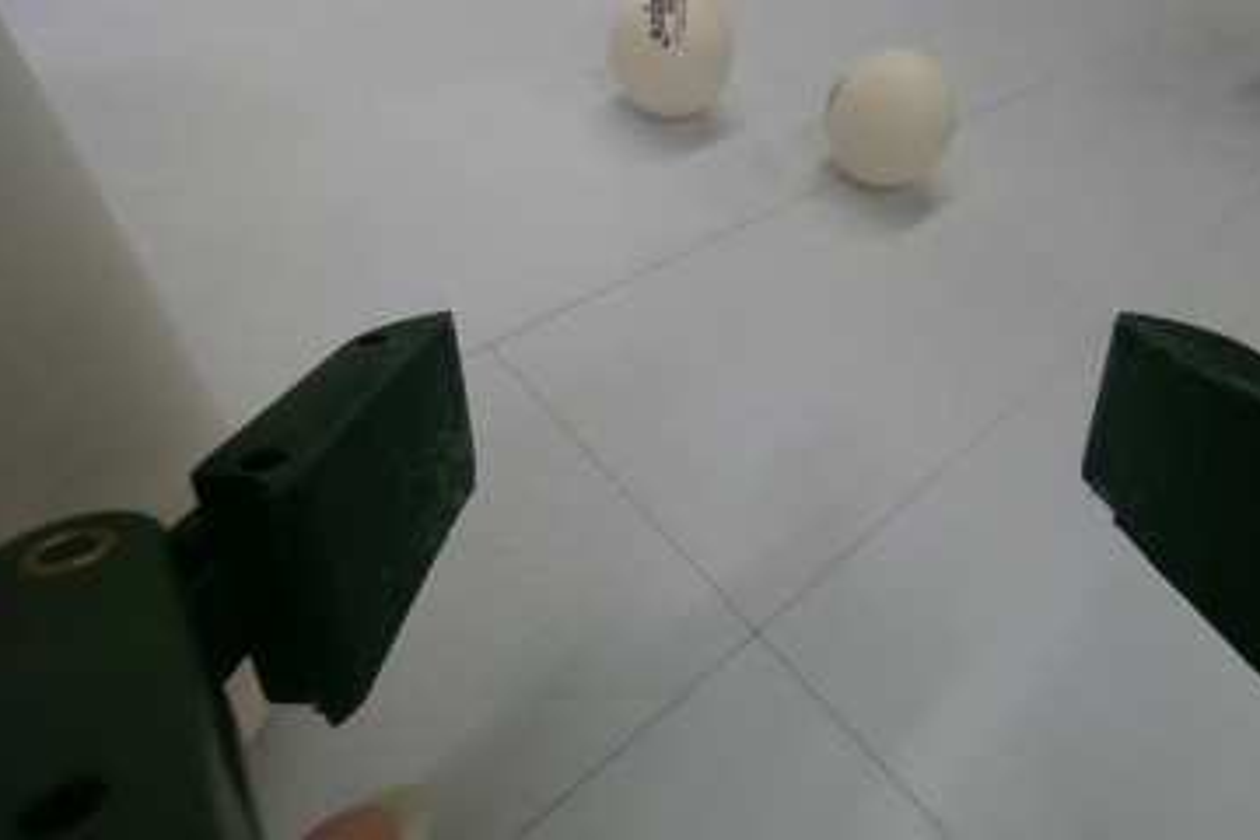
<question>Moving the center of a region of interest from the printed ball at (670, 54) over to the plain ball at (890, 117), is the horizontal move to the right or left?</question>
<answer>right</answer>
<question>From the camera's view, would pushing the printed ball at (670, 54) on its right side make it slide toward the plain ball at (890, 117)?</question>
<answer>no</answer>
